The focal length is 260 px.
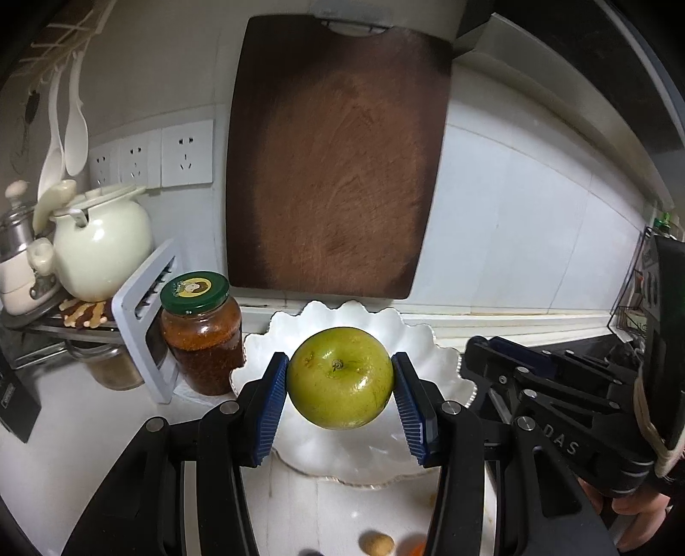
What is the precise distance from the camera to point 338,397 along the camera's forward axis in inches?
3.65

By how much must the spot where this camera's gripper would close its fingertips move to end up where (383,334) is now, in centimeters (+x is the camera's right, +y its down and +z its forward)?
(6.9, 3.4, 27.1)

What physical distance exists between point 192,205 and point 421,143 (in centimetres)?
32.2

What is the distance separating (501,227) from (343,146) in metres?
0.293

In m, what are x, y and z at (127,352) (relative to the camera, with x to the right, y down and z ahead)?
(-0.267, 0.077, 0.245)

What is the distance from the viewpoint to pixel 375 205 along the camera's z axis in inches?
12.53

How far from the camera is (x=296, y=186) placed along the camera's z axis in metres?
0.301

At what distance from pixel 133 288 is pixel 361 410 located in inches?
9.82

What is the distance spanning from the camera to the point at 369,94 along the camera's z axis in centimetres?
24.7

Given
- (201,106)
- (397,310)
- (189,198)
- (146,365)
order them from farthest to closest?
1. (397,310)
2. (189,198)
3. (201,106)
4. (146,365)

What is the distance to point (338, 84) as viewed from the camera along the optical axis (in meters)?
0.239

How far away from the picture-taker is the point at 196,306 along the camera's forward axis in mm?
237

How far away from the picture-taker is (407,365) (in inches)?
4.07

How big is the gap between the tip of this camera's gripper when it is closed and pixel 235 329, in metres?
0.194

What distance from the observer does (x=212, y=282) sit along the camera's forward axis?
275mm

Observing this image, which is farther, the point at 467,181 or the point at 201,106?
the point at 467,181

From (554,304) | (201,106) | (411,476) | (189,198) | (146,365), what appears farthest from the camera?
(554,304)

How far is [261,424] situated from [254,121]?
0.314 metres

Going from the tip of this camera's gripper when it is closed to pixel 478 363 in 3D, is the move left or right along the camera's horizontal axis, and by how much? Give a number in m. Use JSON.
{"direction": "right", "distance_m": 0.090}

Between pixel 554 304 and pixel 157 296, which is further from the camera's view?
pixel 554 304

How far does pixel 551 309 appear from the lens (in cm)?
48.7

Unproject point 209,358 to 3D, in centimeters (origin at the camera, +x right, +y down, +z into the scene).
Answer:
(-14.5, 7.5, 26.0)

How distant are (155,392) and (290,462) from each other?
18.7 cm

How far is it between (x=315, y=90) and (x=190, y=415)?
424 millimetres

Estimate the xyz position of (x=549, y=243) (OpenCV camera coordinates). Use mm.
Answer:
(417, -93, 396)

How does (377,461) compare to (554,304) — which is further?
(554,304)

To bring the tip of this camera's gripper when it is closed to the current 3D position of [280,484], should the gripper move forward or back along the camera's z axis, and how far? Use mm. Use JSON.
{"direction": "forward", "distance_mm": 86}
